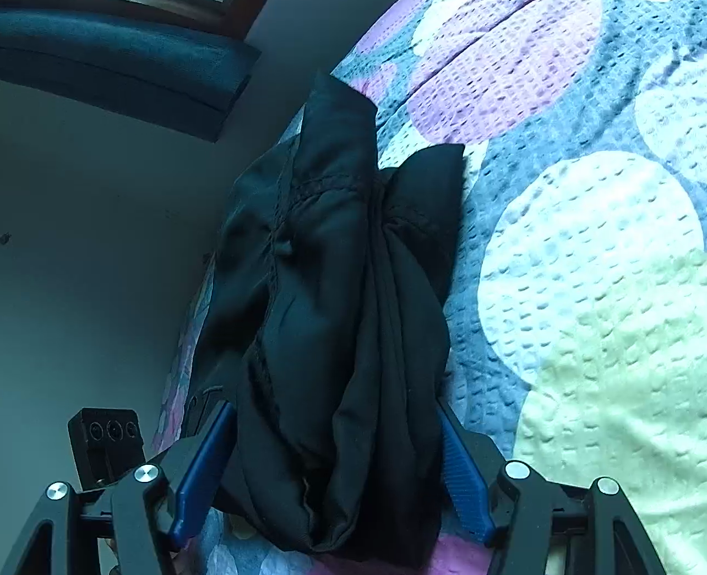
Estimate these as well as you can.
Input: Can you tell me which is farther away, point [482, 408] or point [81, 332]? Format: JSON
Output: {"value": "point [81, 332]"}
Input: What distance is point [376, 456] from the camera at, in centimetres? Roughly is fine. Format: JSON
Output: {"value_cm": 9}
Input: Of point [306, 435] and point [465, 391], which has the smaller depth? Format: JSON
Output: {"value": "point [306, 435]"}
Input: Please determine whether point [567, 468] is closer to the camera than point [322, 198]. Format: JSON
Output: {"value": true}
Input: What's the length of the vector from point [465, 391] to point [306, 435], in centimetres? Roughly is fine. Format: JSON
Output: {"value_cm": 6}
